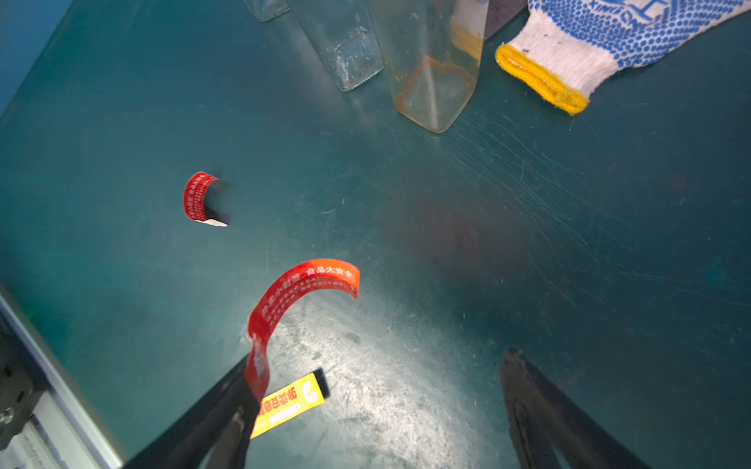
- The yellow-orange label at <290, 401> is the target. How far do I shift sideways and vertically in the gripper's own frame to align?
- Go 6.7 cm left and 12.0 cm down.
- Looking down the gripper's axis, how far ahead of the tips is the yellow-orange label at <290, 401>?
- I'd say 5.9 cm.
